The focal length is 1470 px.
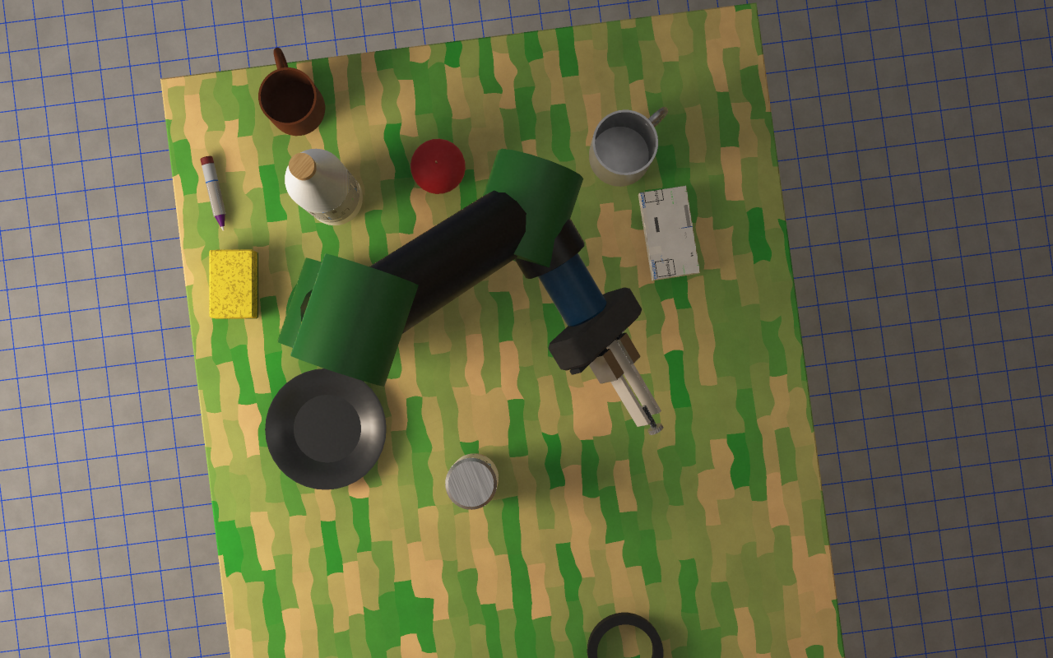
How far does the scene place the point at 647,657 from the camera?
1989mm

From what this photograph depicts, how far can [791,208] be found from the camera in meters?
2.678

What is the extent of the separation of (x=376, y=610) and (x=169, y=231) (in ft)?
3.242

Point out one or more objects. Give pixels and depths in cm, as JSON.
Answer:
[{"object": "sponge", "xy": [234, 284], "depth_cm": 196.8}, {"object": "mug", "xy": [624, 146], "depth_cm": 200.9}]

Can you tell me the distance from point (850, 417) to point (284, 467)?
1140 millimetres

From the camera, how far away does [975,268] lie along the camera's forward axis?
105.29 inches

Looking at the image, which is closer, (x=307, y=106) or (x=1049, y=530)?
(x=307, y=106)

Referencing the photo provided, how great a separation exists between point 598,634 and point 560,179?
644 mm

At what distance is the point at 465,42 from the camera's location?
201.8 centimetres

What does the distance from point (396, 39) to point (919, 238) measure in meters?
1.018

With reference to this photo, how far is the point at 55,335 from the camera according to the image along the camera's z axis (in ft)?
8.757

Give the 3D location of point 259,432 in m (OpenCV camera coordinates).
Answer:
(-0.362, 0.140, 1.999)

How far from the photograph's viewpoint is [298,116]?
201.0cm

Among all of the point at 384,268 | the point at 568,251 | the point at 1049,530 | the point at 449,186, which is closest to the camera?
the point at 384,268

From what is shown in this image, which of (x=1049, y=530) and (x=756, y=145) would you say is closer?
(x=756, y=145)

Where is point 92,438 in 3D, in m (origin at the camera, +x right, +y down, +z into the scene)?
(-0.783, 0.198, 2.663)

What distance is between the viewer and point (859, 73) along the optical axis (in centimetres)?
268.7

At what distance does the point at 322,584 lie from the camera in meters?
1.992
